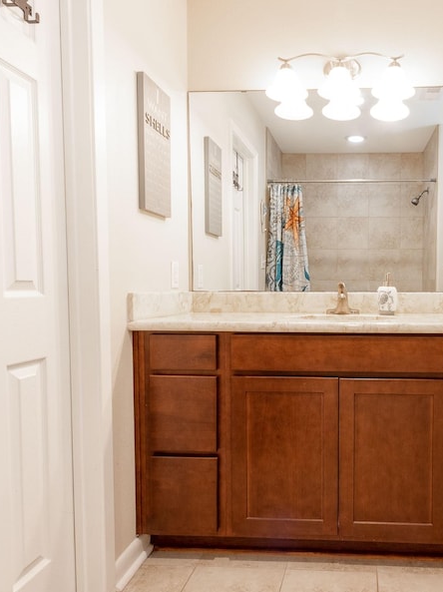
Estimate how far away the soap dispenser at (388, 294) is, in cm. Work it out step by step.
Edge pixels: (386, 273), (390, 315)
Physical size ≈ 19.3 cm
Size in pixels = √((390 - 386)² + (315 - 273)²) = 42 px
Focal length ≈ 500 px
Distance from the camera = focal length · physical size / size in pixels = 500 · 19.3 / 42 = 229.8 cm
